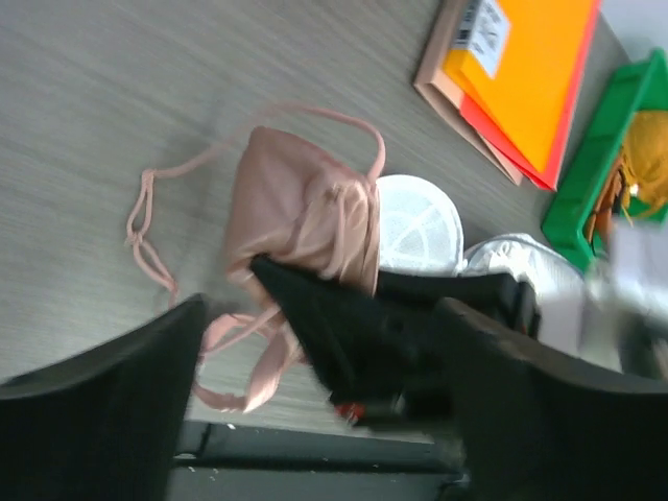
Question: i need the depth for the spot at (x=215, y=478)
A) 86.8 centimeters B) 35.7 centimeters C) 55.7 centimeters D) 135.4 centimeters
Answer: B

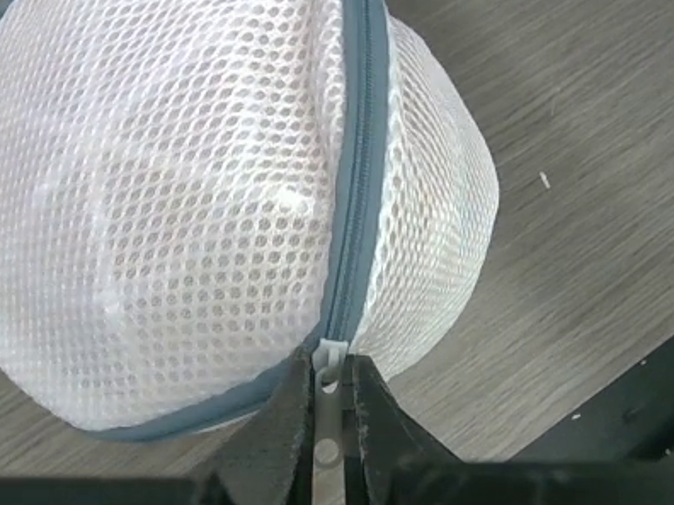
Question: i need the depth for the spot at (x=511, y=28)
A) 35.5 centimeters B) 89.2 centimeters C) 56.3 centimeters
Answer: A

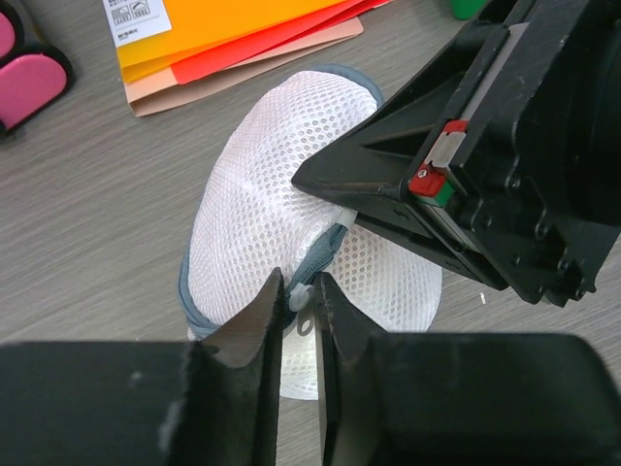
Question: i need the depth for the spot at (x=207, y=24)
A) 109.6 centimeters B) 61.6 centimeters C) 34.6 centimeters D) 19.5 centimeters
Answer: C

